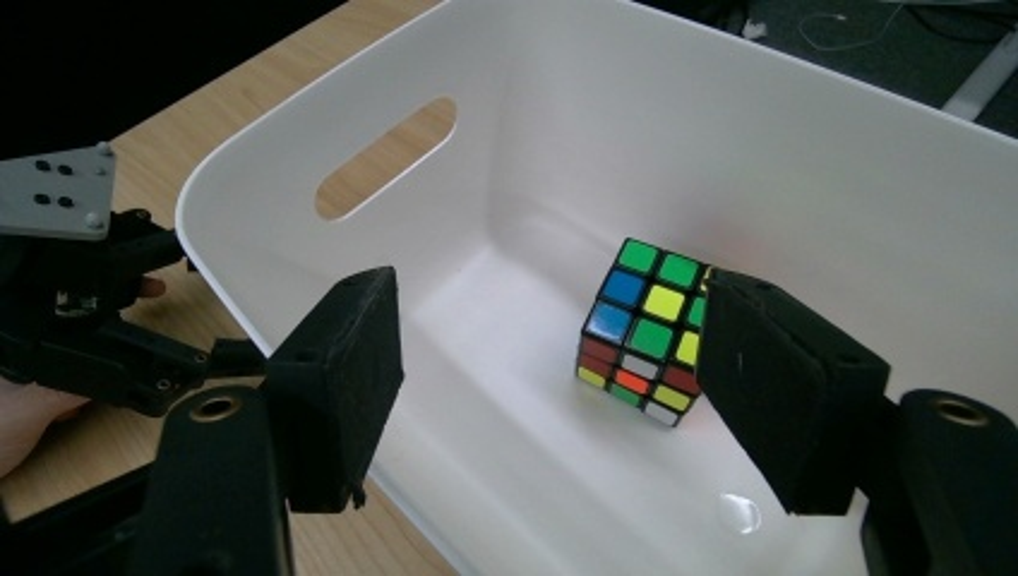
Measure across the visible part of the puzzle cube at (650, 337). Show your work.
Real span ≈ 7.4 cm
Opposite edges: (623, 399), (687, 257)
Apparent span = √((687 − 623)² + (399 − 257)²) = 156 px
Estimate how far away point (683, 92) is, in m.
0.213
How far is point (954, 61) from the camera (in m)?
1.325
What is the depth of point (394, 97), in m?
0.223
